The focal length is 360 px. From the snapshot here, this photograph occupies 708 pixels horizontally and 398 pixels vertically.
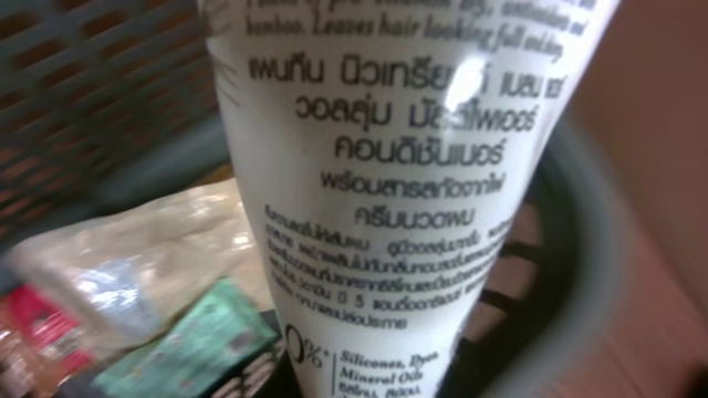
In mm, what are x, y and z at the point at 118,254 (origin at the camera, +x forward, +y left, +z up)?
(303, 202, -47)

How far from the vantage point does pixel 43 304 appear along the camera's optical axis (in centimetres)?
31.5

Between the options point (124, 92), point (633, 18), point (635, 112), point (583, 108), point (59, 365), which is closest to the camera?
point (124, 92)

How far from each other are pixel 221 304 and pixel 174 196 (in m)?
0.12

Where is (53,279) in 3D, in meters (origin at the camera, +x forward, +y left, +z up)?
(0.289, 0.246, -0.064)

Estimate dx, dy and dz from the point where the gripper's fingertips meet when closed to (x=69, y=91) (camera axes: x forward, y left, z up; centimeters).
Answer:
(14.3, 19.2, 10.7)

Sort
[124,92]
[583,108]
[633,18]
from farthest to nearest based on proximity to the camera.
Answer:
[583,108]
[633,18]
[124,92]

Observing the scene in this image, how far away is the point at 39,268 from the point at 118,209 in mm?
92

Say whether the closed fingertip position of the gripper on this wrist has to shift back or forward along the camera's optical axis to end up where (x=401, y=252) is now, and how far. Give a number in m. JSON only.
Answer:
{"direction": "back", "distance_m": 0.036}

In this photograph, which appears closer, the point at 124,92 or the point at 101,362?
the point at 124,92

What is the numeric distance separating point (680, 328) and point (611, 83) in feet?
1.31

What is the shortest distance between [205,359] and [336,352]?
0.34 m

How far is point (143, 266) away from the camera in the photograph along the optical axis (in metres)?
0.31

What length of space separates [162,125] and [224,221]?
0.11 metres

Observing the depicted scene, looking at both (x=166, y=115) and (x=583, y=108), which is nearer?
(x=166, y=115)

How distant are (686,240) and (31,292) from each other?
0.79 meters

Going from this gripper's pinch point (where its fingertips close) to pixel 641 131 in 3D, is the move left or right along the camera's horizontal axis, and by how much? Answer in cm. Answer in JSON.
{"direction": "right", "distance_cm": 38.2}

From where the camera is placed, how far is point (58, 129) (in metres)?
0.26

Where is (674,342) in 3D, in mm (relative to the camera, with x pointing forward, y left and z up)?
(546, -488, -218)

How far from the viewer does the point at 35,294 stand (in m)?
0.31

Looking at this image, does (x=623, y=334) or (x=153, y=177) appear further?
(x=623, y=334)

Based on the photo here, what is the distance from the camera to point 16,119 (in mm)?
233

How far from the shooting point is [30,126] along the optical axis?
24.3 cm

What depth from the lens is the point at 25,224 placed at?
320mm

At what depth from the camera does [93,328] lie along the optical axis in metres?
0.32

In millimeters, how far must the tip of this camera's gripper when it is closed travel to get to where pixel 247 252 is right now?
290

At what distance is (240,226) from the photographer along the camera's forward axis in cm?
36.1
